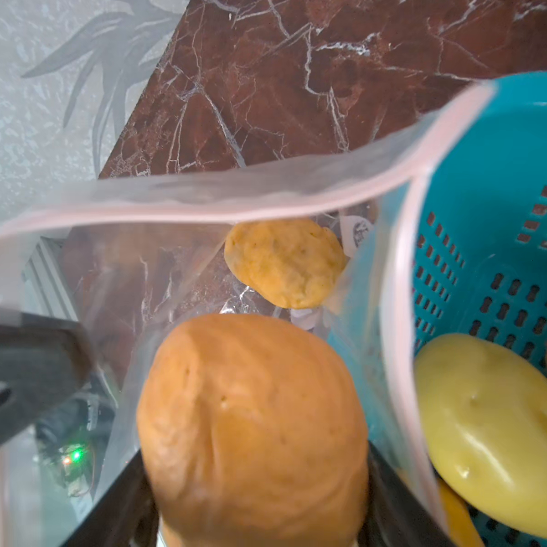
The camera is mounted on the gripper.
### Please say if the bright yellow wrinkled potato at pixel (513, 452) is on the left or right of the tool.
The bright yellow wrinkled potato at pixel (513, 452)? right.

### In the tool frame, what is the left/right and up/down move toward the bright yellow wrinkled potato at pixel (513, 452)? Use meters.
Move 0.114 m right and 0.039 m down.

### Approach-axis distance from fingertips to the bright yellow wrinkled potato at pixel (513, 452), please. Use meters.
It's 0.028 m.

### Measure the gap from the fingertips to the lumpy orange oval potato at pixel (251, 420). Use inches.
1.4 in away.

